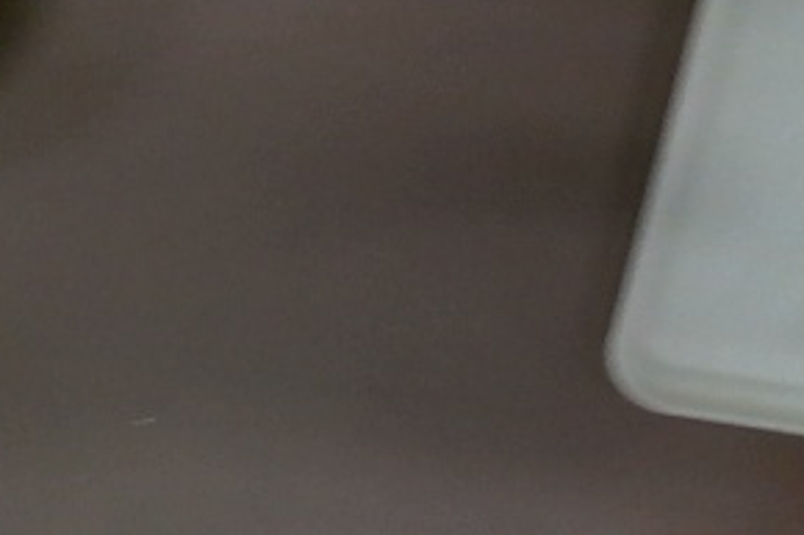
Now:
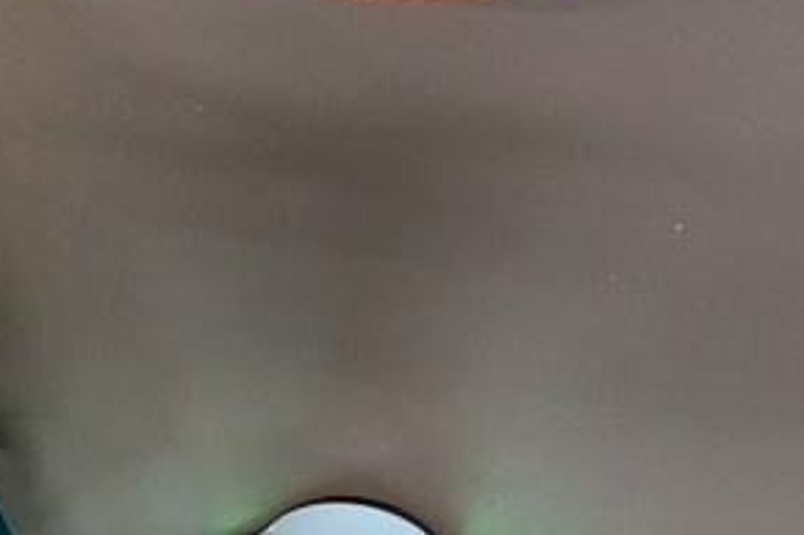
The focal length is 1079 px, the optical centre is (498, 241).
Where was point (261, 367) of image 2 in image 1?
out of view
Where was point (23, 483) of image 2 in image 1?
out of view
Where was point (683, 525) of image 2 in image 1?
out of view
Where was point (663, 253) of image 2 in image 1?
[134, 449]
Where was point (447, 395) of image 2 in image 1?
out of view
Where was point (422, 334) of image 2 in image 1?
out of view
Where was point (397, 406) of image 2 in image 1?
out of view
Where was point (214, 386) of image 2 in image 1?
out of view
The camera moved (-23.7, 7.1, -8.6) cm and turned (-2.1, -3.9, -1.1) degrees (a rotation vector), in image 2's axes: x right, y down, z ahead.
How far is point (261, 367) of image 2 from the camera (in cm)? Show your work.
In image 1: out of view, so can't triangulate
Estimated depth: about 69.3 cm
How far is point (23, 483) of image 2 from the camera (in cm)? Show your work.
In image 1: out of view, so can't triangulate
Estimated depth: about 76.7 cm
